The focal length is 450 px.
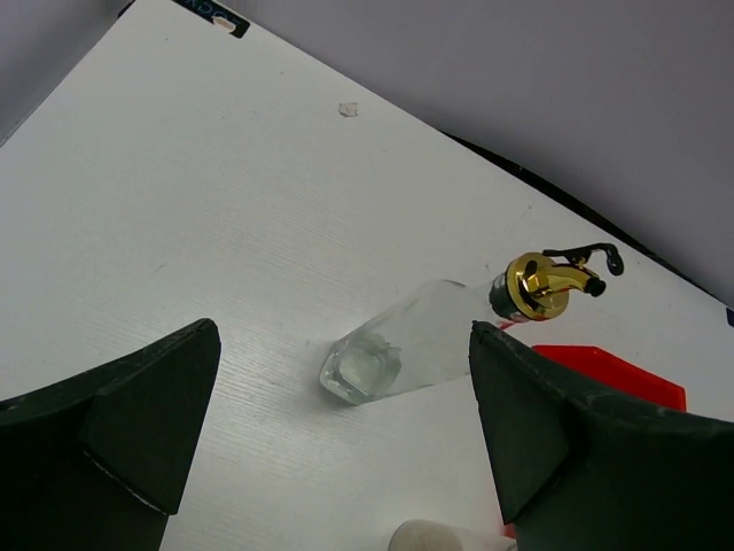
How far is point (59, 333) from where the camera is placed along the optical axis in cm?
36.2

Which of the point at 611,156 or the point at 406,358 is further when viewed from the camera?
the point at 611,156

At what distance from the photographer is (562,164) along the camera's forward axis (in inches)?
26.01

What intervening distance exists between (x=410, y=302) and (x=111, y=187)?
12.04 inches

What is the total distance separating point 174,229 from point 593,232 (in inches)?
23.12

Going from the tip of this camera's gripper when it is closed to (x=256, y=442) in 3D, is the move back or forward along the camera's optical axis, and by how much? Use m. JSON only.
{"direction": "forward", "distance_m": 0.243}

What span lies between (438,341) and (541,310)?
0.245 ft

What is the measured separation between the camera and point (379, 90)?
0.61 meters

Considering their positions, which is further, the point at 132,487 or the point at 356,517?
the point at 356,517

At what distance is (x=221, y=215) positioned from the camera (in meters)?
0.45

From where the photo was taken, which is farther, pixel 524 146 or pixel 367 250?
pixel 524 146

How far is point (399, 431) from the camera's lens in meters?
0.45

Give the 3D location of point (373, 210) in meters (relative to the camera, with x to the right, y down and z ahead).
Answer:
(0.018, -0.081, 0.530)

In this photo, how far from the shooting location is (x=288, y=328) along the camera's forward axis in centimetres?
44.0

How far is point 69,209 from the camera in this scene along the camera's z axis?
398 millimetres

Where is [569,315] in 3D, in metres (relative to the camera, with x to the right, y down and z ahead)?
(0.282, 0.047, 0.598)

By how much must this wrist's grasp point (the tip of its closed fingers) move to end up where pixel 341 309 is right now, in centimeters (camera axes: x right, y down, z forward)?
(-1.2, 1.4, 32.0)

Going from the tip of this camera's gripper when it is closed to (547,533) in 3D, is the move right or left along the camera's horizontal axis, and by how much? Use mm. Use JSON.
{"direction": "right", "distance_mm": 43}

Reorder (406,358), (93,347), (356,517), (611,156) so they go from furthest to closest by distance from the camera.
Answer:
1. (611,156)
2. (356,517)
3. (93,347)
4. (406,358)

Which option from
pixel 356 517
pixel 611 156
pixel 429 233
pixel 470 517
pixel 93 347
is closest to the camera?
pixel 93 347

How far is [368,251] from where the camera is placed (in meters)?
0.51

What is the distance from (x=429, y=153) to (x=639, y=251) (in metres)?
0.43

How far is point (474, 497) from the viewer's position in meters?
0.46

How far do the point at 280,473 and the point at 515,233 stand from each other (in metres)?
0.43

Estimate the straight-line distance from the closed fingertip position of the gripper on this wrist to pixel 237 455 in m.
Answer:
0.29

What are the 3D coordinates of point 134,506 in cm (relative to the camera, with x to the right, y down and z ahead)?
(-4.8, 4.8, 9.5)

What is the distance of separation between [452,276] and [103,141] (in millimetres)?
398
